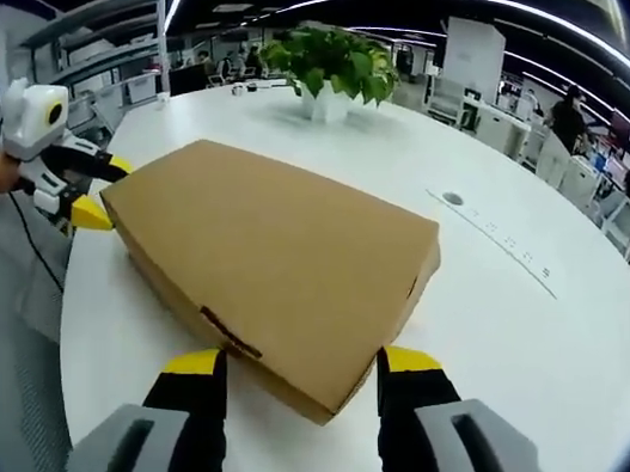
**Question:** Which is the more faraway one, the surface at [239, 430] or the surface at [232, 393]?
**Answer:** I think the surface at [232, 393].

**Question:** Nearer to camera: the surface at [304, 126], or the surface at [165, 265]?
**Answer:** The closer one is the surface at [165, 265].

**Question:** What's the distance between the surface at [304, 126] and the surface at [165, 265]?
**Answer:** 60.0 centimeters or so.

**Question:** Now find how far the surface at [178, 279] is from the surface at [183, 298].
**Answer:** I get 1.1 centimeters.

